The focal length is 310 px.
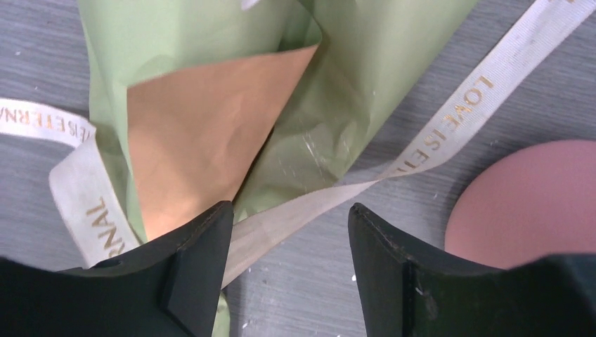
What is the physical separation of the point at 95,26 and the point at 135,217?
3.45 inches

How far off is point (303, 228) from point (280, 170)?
0.234 ft

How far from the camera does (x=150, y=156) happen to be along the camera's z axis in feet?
0.347

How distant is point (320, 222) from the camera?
0.215 m

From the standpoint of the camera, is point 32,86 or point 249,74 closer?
point 249,74

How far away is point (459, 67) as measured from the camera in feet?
0.570

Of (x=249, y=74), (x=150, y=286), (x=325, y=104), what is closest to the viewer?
(x=150, y=286)

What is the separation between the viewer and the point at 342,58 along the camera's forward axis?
12.9cm

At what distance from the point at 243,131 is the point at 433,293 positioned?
0.305 ft

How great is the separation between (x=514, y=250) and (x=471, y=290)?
0.120 m

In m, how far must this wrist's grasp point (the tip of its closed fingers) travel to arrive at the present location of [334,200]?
0.029

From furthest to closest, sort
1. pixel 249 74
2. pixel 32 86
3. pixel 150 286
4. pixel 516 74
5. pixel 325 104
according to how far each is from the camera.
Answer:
1. pixel 32 86
2. pixel 516 74
3. pixel 325 104
4. pixel 249 74
5. pixel 150 286

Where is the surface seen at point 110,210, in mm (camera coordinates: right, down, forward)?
(-95, 20, 156)

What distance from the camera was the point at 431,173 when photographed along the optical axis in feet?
0.645

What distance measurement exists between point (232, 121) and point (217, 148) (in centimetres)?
1.4

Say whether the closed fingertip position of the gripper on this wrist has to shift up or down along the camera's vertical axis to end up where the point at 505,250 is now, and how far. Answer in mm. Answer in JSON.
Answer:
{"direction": "down", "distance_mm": 20}

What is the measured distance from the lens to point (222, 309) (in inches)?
8.18

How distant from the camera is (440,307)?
0.057 metres

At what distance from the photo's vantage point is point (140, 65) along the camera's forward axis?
0.119 metres

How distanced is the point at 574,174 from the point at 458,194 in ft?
0.213

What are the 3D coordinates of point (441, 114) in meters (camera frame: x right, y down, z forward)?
(0.089, -0.035, 0.183)

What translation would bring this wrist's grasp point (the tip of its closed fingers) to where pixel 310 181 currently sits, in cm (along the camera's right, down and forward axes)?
(1.1, -1.3, 1.2)

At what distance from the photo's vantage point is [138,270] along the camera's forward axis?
0.211 feet

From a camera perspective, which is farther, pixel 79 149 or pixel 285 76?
pixel 79 149

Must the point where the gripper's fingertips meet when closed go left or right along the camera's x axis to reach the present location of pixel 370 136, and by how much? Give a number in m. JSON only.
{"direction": "right", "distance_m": 0.039}

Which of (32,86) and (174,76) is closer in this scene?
(174,76)

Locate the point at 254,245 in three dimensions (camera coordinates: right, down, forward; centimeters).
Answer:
(-2.1, 3.9, 16.1)
